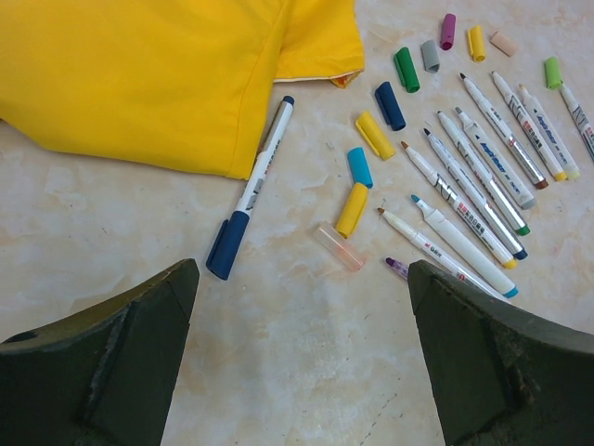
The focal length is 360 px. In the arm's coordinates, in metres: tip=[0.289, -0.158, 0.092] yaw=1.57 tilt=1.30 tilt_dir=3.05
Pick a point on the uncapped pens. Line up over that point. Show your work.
Uncapped pens: at (469, 190)
Where the gripper would land: (262, 305)
Offset right in the picture: about 0.168 m
Offset up in the picture: about 0.105 m
Picture right, in the arm's axes = (cos(yaw), sin(yaw)) = (cos(1.57), sin(1.57)) = (0.001, 1.000)
Picture up, in the arm's axes = (-sin(yaw), cos(yaw)) = (-1.000, 0.001)
Move = offset right * picture right + offset up * picture up = 0.168 * (0.001, 1.000) + 0.105 * (-1.000, 0.001) = (-0.105, 0.168) m
Goal = tip + move = (0.289, -0.158) + (-0.105, 0.168) = (0.184, 0.010) m
Distance to move = sqrt((-0.105)^2 + 0.168^2) = 0.198 m
Lined up to begin with (within 0.02 m)? 0.198 >= 0.02, so no
